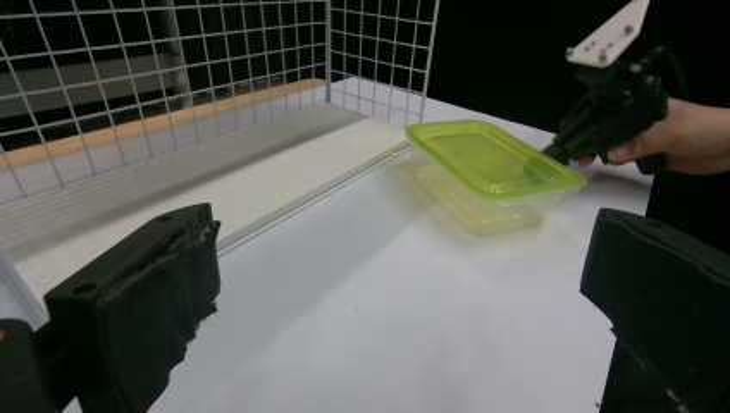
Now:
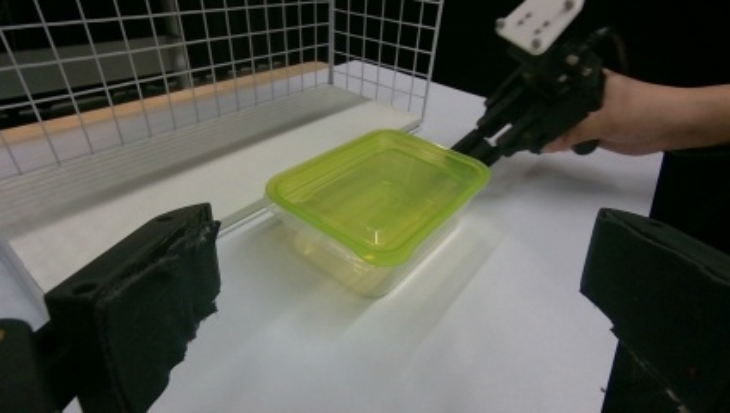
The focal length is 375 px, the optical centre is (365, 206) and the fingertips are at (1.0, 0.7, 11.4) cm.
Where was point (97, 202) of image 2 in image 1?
[99, 223]
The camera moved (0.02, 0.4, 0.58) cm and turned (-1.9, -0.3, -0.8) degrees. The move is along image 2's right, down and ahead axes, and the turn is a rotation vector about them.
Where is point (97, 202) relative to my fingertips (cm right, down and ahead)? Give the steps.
In image 1: (99, 223)
Lens distortion: small
Corrected for the turn = (99, 223) rotated by (1.9, 0.3, 0.8) degrees = (102, 207)
Shift in x = 102 - 97 = 5 px, too small to triangulate
Depth by eye ≈ 27.6 cm
Right of the camera ≈ -19.9 cm
Down from the camera ≈ -0.3 cm
From the fingertips = (right, down, depth) - fingertips = (-19.9, -0.3, 27.6) - (1.0, 0.7, 11.4) = (-20.9, -1.0, 16.2) cm
Between the fingers? no
